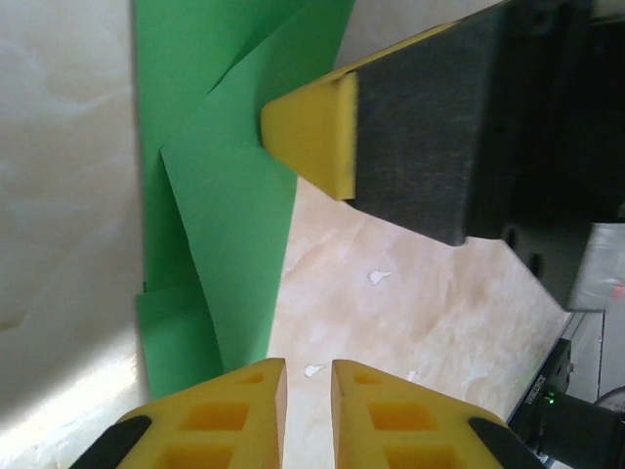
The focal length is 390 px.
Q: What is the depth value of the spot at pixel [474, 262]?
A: Looks like 250 millimetres.
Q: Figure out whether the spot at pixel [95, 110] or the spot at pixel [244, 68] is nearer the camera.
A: Pretty sure it's the spot at pixel [95, 110].
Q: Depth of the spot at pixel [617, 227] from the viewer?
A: 78 millimetres.
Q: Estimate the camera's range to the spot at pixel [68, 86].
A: Somewhere near 89 millimetres.
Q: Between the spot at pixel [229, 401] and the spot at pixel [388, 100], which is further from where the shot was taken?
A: Farther: the spot at pixel [388, 100]
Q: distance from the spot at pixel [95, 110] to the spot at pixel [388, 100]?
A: Estimated: 72 millimetres.
